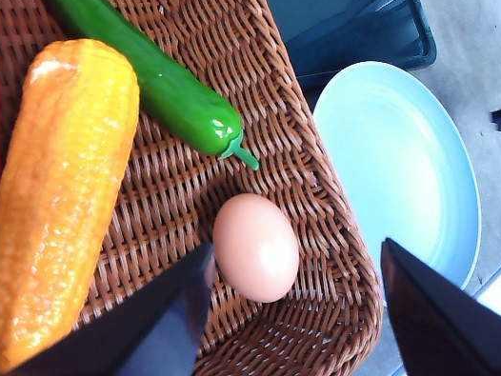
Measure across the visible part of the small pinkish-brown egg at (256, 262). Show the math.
Physical span ≈ 5.6 cm
Edges: (256, 194), (256, 302)
Apparent span = 302 - 194 = 108 px
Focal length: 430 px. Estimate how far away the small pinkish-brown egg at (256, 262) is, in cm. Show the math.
Depth = focal length · physical span / apparent span = 430 · 5.6 / 108 = 22.3 cm
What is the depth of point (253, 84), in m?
0.25
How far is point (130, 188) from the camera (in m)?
0.23
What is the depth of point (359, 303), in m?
0.24
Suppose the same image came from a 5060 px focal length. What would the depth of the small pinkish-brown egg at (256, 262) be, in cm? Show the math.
Depth = focal length · physical span / apparent span = 5060 · 5.6 / 108 = 262.4 cm
